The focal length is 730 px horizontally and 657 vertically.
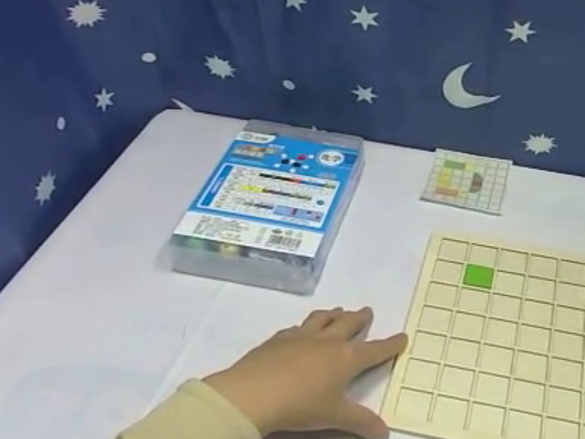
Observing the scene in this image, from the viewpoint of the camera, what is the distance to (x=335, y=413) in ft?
1.723

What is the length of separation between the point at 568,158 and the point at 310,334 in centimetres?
38.1

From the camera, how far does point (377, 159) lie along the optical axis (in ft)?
2.615

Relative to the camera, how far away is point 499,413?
0.583 metres

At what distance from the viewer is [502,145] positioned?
2.529ft

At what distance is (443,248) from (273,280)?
0.163m

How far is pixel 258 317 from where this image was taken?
0.660m

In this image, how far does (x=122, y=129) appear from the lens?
2.802 ft

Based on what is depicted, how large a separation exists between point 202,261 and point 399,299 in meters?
0.182

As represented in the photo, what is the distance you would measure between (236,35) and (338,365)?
39.7 centimetres

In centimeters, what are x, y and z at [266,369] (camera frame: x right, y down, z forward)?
(-1.5, 11.0, 51.8)

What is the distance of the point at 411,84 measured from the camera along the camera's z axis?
73.7 centimetres

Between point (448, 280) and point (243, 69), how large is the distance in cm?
33.1

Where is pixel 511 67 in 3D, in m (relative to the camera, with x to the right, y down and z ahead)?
(0.212, -0.164, 0.677)

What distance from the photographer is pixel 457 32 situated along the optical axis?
657mm

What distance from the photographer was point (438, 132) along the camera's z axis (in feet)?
2.585

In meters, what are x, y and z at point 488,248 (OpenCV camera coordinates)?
(0.190, 0.033, 0.700)

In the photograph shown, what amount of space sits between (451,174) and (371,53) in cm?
17.4
